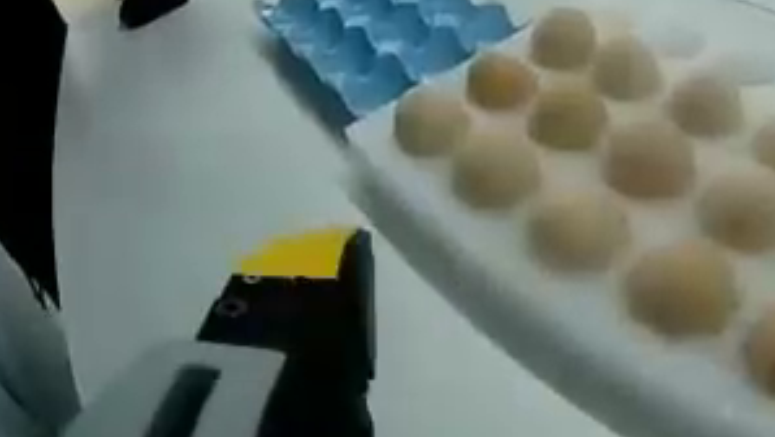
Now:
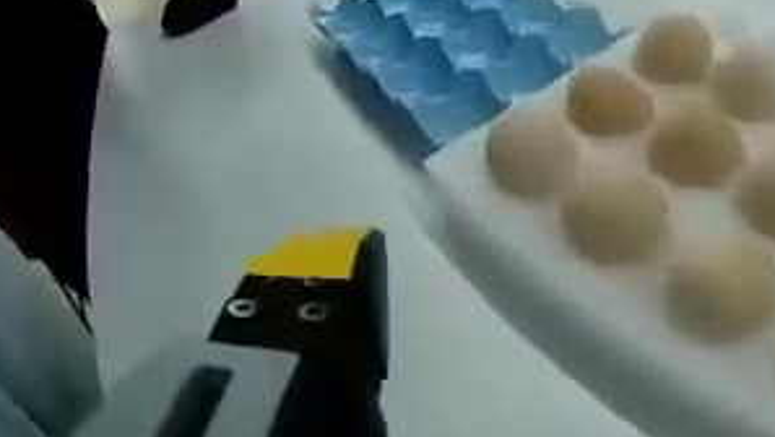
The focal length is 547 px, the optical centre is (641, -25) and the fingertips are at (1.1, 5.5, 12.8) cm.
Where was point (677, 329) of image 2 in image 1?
[547, 280]
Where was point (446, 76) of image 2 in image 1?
[368, 60]
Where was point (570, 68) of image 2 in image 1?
[474, 53]
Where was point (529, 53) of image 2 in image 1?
[441, 41]
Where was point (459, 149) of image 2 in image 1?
[373, 120]
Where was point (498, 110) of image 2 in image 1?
[408, 87]
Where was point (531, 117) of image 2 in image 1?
[435, 93]
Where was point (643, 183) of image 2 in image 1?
[522, 148]
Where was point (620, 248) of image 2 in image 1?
[499, 202]
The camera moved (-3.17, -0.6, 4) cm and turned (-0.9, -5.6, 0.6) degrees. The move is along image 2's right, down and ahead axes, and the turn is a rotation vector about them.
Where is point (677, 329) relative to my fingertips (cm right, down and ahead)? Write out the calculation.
Same point in image 1: (547, 280)
Lens distortion: too large to triangulate
Estimated depth ≈ 15.6 cm
Right of the camera ≈ 1.2 cm
Down from the camera ≈ 11.9 cm
Offset = (right, down, depth) - fingertips = (1.2, 11.9, 15.6) - (1.1, 5.5, 12.8) = (0.1, 6.4, 2.8) cm
Is that point where the fingertips would close? no
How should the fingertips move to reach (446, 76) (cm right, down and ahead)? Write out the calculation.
Same point in image 1: (368, 60)
Lens distortion: too large to triangulate
Estimated depth ≈ 30.4 cm
Right of the camera ≈ -11.5 cm
Down from the camera ≈ 6.0 cm
Offset = (right, down, depth) - fingertips = (-11.5, 6.0, 30.4) - (1.1, 5.5, 12.8) = (-12.6, 0.5, 17.6) cm
Is that point where the fingertips would close? no
